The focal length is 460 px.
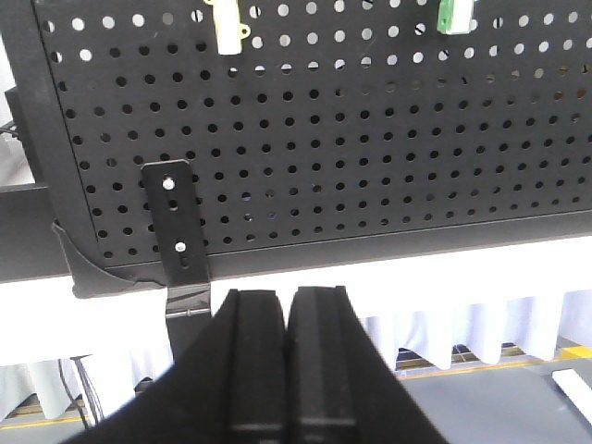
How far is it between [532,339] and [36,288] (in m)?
1.385

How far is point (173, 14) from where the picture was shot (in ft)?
0.829

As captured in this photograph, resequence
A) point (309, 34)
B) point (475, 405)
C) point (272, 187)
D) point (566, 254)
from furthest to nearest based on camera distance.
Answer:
1. point (475, 405)
2. point (566, 254)
3. point (272, 187)
4. point (309, 34)

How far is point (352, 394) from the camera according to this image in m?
0.073

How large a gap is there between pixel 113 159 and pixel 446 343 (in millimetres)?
1229

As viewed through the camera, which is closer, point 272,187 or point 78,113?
point 78,113

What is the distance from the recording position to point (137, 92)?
26.8cm

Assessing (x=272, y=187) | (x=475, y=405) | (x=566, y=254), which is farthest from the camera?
(x=475, y=405)

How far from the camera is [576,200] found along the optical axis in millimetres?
339

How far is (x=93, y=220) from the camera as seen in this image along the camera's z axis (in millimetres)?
299

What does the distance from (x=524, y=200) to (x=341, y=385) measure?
1.000ft

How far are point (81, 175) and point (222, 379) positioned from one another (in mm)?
245

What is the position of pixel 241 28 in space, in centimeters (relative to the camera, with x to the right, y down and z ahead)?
(-2.4, -9.7, 25.5)

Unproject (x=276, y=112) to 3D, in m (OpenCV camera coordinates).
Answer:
(-0.006, -0.056, 0.282)

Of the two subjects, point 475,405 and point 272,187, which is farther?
point 475,405

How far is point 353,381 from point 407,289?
0.864 feet

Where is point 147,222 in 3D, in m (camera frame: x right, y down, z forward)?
(-0.092, 0.013, 0.304)

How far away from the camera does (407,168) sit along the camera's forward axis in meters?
0.308

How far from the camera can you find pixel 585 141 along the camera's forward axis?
31.6cm

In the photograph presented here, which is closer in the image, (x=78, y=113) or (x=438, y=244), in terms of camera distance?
(x=78, y=113)

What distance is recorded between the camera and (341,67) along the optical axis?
27.6cm

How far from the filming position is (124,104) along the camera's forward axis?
270 mm
